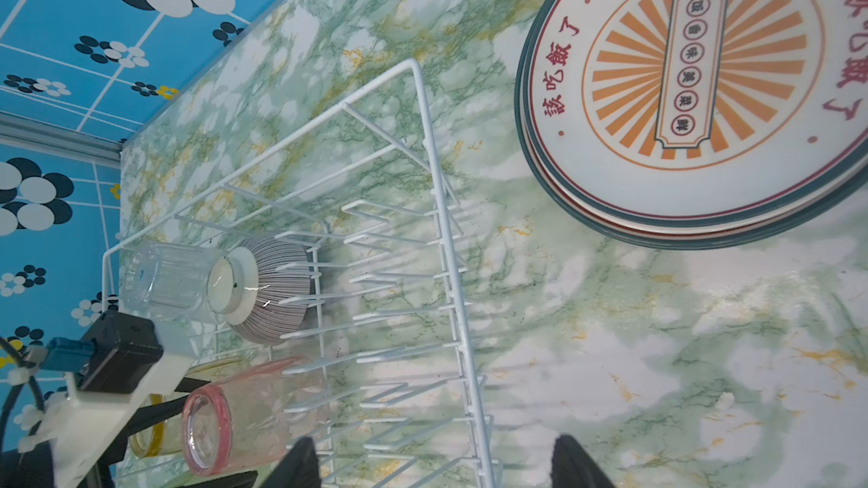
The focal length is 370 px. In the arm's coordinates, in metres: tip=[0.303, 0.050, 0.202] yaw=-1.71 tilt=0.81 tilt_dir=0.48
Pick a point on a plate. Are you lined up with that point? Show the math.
Plate: pixel (730, 53)
Where the gripper would land, going straight down: (577, 359)
Offset right in the image ≈ 0.096 m
Offset up in the image ≈ 0.160 m
Image right, in the arm's axes = (cos(yaw), sin(yaw)) = (cos(-1.71), sin(-1.71)) = (-0.139, -0.990)
Image up, in the arm's axes = (-sin(yaw), cos(yaw)) = (0.990, -0.139)
Move = offset right · image right + offset up · image up = 0.096 · (-0.139, -0.990) + 0.160 · (0.990, -0.139) = (0.145, -0.117) m
Goal = tip + move = (0.303, 0.050) + (0.145, -0.117) = (0.448, -0.067) m
Length of the move = √(0.145² + (-0.117)²) = 0.186 m
Lined up (within 0.02 m)? 0.186 ≥ 0.02, so no
